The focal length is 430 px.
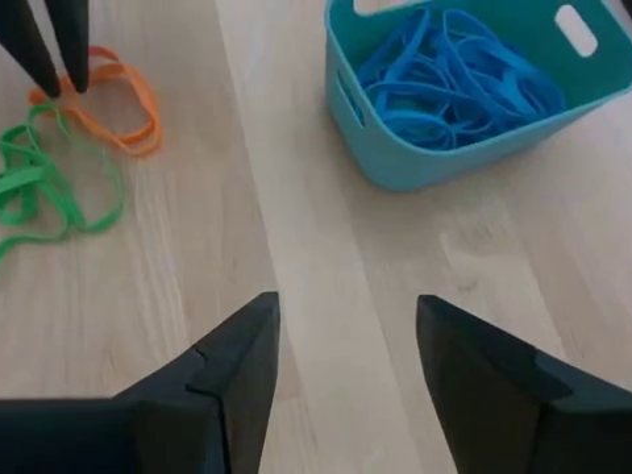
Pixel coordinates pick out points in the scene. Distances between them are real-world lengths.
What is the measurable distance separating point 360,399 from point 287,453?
0.041 meters

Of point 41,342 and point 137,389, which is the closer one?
point 137,389

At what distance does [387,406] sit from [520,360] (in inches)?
5.69

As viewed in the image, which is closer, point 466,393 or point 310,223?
point 466,393

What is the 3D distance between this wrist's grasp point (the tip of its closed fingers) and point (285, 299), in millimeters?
108

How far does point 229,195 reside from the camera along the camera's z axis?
22.8 centimetres

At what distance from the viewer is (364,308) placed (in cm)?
21.8

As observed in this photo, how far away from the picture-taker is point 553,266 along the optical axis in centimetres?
24.1

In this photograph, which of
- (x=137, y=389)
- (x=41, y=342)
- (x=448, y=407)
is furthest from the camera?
(x=41, y=342)

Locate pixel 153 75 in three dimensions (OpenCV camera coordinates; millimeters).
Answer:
(-95, -94, 247)

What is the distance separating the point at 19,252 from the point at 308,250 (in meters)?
0.142

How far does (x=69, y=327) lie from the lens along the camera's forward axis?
19.5 cm

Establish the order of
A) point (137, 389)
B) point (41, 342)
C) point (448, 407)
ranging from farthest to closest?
point (41, 342) → point (448, 407) → point (137, 389)

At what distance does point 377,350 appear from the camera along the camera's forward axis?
0.212m

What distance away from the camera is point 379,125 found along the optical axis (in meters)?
0.186

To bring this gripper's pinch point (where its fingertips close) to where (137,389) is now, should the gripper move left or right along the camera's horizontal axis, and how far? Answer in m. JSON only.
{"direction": "left", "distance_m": 0.034}

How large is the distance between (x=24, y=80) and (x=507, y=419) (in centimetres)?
28.0

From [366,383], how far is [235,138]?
0.487ft

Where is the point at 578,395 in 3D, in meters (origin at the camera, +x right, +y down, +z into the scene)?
(0.038, 0.023, 0.062)

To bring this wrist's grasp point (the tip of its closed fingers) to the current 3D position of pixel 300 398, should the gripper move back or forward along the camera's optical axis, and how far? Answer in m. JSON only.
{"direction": "forward", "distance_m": 0.090}

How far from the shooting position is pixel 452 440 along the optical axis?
0.282 feet

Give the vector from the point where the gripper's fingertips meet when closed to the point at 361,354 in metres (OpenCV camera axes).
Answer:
(0.014, 0.039, 0.101)

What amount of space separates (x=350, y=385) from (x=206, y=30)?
0.732ft

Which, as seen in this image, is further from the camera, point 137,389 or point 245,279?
point 245,279

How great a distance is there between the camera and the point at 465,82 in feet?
0.763

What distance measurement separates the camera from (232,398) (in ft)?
0.211

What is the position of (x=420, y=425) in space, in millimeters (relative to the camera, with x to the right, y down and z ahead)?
(50, 90, 203)
